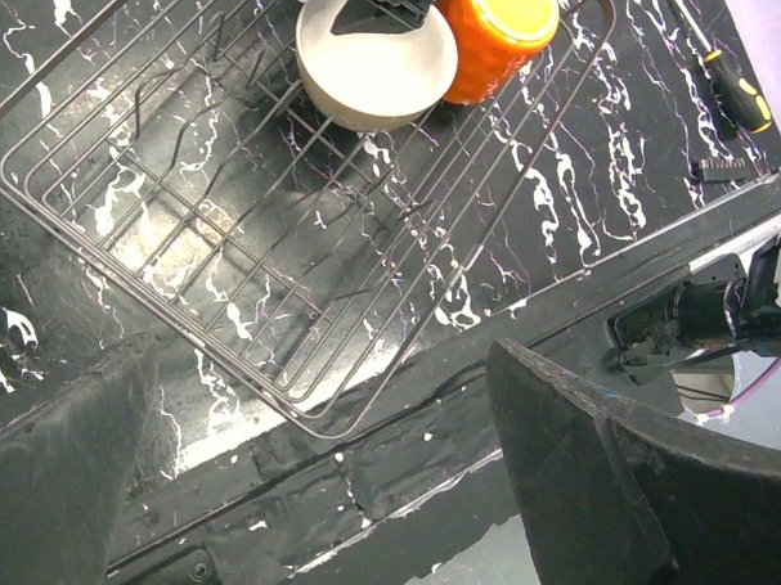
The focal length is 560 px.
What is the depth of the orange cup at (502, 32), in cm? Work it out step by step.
Physical size ≈ 7.4 cm
Endpoints: (454, 37), (557, 28)
Size in the image = sqrt((557 - 454)^2 + (37 - 28)^2) = 103 px
Distance from the camera = focal length * physical size / size in the image = 560 * 7.4 / 103 = 40.2 cm
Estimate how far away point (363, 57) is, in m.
0.38
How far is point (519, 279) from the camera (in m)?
0.50
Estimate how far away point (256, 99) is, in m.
0.44
